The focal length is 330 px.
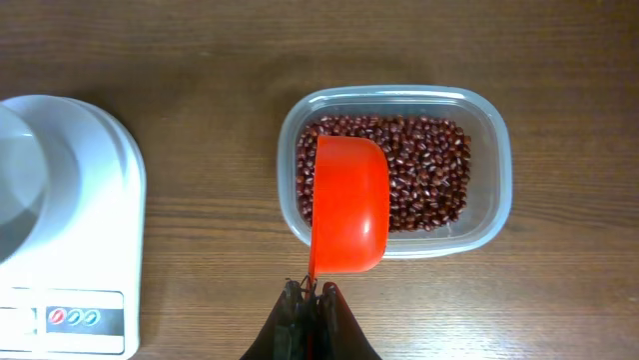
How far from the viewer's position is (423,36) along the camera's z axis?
30.8 cm

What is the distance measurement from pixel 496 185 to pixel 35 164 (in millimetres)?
353

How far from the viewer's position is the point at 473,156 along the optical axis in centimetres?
25.3

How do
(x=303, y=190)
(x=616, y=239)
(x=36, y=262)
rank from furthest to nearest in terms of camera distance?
(x=616, y=239) → (x=36, y=262) → (x=303, y=190)

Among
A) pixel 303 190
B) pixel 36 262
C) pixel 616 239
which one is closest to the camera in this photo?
pixel 303 190

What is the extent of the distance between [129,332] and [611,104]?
1.575 ft

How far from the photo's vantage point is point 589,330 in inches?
11.26

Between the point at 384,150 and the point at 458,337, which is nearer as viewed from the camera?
the point at 384,150

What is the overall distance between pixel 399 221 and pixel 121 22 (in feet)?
1.046

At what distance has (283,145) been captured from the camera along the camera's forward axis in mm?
226

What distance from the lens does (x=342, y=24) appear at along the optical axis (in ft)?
1.015

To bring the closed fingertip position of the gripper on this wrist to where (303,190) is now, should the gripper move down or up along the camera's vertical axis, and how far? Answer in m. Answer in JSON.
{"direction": "up", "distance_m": 0.027}

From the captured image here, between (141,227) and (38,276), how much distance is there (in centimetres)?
9.1

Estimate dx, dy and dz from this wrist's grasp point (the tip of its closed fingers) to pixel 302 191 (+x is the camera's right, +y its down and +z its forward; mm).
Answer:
(-11, -26, 144)

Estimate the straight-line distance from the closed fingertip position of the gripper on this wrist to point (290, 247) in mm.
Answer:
201

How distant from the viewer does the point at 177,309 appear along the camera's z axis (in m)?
0.289

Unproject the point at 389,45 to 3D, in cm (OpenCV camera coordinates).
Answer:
(7.0, -12.7, 30.7)

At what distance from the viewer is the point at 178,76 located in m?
0.306

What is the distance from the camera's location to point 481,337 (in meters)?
0.286

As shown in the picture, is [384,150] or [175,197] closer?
[384,150]

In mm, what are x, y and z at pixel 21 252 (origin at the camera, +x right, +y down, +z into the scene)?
(-197, 49, 214)

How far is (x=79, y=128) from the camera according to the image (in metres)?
0.260

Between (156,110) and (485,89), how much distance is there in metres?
0.311

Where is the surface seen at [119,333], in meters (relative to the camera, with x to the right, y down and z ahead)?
(-0.167, 0.130, 0.271)

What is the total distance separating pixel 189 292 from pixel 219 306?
0.030 m

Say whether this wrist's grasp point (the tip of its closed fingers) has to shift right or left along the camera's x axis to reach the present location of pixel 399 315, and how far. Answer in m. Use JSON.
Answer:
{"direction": "right", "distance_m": 0.074}
